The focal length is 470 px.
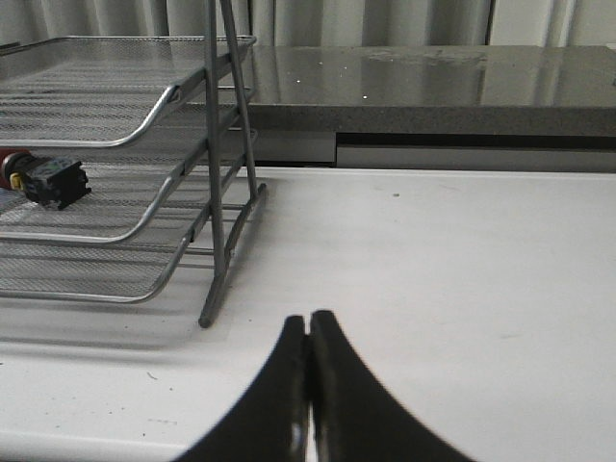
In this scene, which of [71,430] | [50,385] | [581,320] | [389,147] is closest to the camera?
[71,430]

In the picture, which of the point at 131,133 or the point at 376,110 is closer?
the point at 131,133

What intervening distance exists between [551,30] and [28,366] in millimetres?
1216

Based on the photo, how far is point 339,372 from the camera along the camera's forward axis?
0.084 metres

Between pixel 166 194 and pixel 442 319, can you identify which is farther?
pixel 442 319

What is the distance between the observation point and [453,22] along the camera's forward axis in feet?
3.909

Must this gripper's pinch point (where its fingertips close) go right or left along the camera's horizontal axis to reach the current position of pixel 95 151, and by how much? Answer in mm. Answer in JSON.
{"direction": "left", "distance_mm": 141}

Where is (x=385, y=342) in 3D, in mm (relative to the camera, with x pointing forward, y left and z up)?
(372, -63, -96)

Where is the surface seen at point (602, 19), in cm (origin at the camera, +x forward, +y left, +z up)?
(109.3, -68.0, 45.9)

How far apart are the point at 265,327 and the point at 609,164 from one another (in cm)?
53.9

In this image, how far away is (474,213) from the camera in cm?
56.6

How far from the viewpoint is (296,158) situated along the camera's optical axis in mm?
702

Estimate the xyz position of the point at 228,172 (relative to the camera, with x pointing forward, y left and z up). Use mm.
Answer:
(491, 79, 49)

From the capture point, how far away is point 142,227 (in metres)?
0.319

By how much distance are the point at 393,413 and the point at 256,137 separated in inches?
22.84

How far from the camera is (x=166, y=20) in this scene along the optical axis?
1260 mm

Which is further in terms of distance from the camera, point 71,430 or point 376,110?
point 376,110

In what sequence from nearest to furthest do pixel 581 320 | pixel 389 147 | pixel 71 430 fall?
1. pixel 71 430
2. pixel 581 320
3. pixel 389 147

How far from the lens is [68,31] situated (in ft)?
4.244

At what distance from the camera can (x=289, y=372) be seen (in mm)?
85

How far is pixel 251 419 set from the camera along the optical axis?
0.070m

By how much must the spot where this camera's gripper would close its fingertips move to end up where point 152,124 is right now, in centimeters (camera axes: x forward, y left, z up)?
(20.4, 10.6, 9.6)

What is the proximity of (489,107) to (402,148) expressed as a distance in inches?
4.86

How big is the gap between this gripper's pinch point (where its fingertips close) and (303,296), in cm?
31.0

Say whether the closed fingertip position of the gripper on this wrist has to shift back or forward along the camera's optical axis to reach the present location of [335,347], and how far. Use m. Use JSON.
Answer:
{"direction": "back", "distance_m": 0.024}

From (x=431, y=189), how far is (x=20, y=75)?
501 millimetres

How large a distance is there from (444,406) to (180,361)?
0.191 meters
